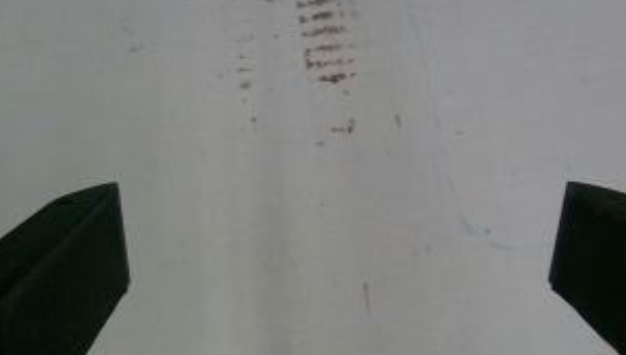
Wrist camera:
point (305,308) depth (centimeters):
24.2
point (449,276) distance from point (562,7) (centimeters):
21.6
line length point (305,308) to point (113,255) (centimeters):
16.7
